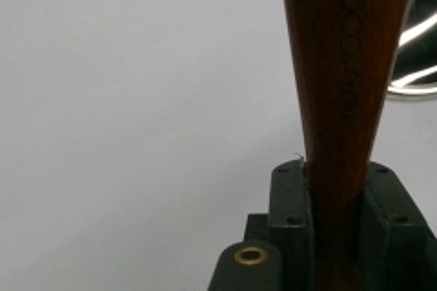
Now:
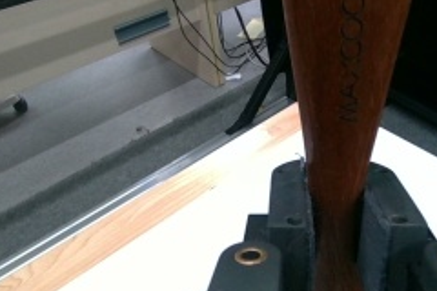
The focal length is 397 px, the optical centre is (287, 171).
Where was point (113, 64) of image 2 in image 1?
out of view
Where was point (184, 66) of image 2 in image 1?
out of view
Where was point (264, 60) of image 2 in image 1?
out of view
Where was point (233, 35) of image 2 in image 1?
out of view
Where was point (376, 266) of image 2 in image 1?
on the gripper
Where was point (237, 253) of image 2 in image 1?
on the gripper
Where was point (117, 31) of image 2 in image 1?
out of view
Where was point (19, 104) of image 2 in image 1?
out of view
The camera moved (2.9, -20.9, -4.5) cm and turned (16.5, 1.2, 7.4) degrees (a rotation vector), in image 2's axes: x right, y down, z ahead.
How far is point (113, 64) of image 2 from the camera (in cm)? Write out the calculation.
Same point in image 1: out of view, so can't triangulate
Estimated depth: about 202.1 cm
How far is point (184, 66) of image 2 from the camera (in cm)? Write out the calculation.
Same point in image 1: out of view, so can't triangulate
Estimated depth: about 196.5 cm
